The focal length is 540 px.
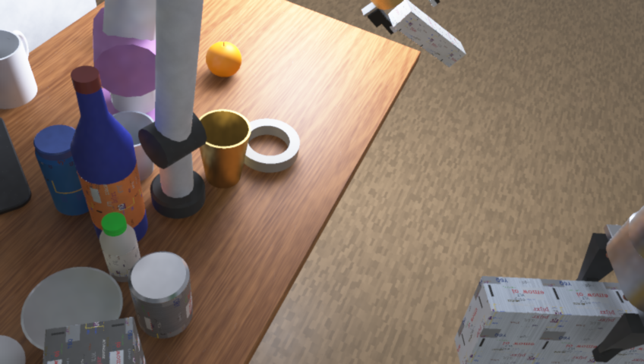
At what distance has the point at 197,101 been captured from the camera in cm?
104.1

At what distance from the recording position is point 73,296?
0.751m

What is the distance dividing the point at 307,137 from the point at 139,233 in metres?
0.359

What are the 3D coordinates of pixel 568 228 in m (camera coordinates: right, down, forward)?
(1.014, 0.192, 2.223)

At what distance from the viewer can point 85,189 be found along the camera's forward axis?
2.366 feet

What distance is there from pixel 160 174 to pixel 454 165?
1.753 metres

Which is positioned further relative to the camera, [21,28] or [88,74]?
[21,28]

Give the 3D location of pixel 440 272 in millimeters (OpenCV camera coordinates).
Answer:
(436, 335, 1996)

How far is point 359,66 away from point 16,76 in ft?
2.173

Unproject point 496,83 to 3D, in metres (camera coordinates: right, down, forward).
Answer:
(0.901, -0.508, 2.793)

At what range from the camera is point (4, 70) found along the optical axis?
906mm

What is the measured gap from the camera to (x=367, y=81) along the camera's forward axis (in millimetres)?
1153

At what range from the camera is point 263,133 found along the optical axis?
1006 mm

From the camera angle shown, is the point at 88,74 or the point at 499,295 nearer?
the point at 499,295

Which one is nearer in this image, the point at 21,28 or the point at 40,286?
the point at 40,286

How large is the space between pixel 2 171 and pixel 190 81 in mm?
414

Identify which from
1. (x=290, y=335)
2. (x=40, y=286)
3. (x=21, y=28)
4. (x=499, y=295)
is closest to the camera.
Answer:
(x=499, y=295)

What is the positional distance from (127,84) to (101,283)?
32.2 cm

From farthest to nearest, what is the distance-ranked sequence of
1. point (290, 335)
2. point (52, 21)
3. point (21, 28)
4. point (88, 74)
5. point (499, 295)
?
point (290, 335) > point (52, 21) > point (21, 28) > point (88, 74) > point (499, 295)

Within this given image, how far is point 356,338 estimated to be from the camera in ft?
5.849

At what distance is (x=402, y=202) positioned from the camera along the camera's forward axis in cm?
218.9

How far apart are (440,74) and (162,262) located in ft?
7.666

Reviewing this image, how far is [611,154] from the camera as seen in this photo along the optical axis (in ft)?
8.407
